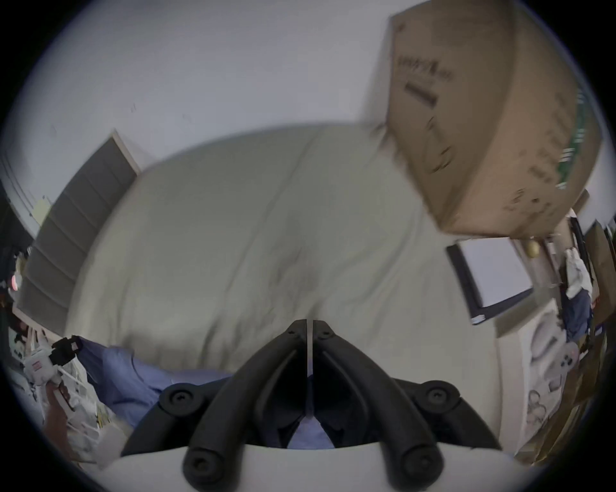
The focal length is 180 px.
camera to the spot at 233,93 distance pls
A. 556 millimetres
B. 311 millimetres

A. 556 millimetres

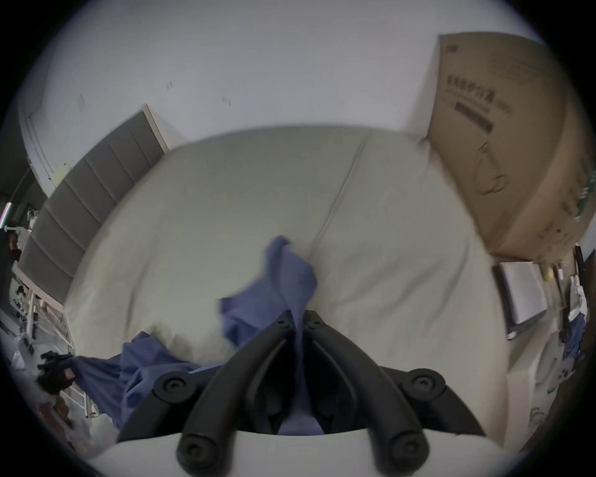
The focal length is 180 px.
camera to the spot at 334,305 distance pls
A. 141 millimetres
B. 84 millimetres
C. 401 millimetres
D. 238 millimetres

D. 238 millimetres

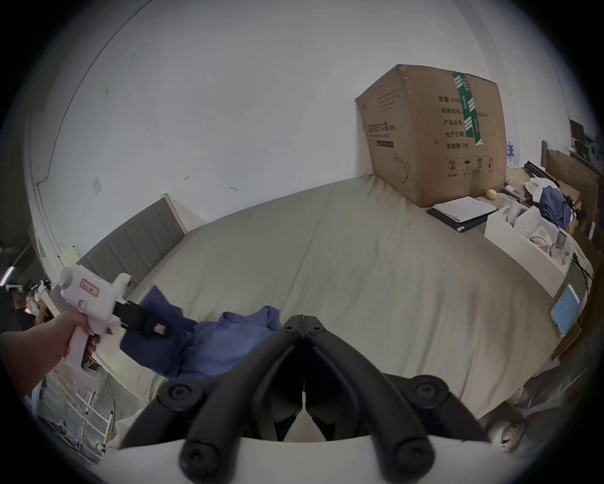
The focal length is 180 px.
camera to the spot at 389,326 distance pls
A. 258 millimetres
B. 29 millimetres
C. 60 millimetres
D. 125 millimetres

A. 258 millimetres

